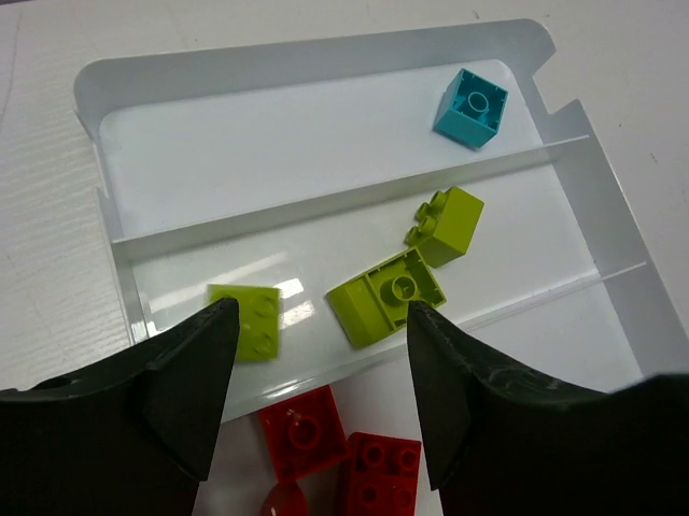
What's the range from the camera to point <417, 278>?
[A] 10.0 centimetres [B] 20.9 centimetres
[B] 20.9 centimetres
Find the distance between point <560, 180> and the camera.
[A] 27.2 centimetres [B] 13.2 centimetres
[A] 27.2 centimetres
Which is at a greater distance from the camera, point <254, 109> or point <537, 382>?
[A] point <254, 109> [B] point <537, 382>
[A] point <254, 109>
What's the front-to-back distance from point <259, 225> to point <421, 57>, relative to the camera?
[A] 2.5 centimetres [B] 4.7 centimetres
[B] 4.7 centimetres
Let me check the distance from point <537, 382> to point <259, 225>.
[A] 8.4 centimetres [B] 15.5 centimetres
[B] 15.5 centimetres
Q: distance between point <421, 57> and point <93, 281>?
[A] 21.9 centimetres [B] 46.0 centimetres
[A] 21.9 centimetres
